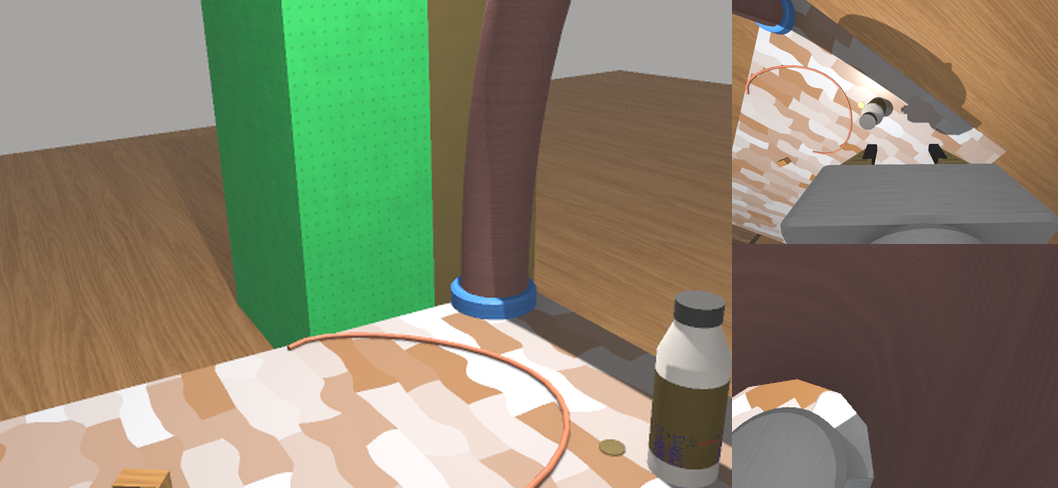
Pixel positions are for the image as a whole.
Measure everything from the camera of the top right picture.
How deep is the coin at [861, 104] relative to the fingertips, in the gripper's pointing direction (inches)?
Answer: Estimated 9.2 in.
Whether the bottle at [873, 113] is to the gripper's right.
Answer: No
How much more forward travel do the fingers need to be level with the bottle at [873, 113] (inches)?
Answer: Approximately 4.7 in.
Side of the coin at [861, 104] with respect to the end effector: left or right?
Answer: For the coin at [861, 104], it's left.
